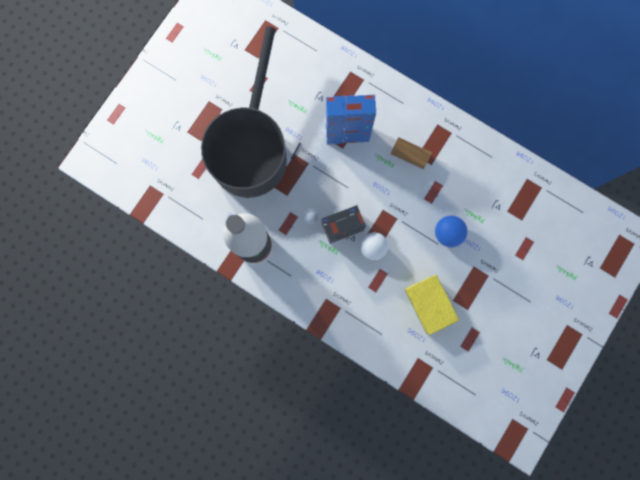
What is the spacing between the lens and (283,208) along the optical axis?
1.252 m

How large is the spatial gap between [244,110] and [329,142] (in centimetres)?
19.4

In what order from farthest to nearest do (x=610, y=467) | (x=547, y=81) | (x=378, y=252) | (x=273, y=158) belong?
(x=610, y=467), (x=547, y=81), (x=273, y=158), (x=378, y=252)

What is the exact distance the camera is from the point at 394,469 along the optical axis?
72.76 inches

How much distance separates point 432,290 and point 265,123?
0.492 m

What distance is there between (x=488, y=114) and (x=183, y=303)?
3.864 ft

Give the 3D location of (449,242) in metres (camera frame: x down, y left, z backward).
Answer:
(0.005, -0.263, -1.187)

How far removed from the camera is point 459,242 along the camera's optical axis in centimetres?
118.9

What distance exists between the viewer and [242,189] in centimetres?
116.6

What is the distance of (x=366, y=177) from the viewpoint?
1.261 metres

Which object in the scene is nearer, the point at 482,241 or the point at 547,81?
the point at 482,241

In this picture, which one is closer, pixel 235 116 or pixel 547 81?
pixel 235 116

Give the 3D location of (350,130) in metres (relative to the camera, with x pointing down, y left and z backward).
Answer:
(-0.222, -0.062, -1.187)

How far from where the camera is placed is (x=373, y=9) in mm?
1753

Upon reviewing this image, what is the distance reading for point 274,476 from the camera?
1.846 metres

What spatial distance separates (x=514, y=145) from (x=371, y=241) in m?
0.389

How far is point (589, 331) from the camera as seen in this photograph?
3.983 feet
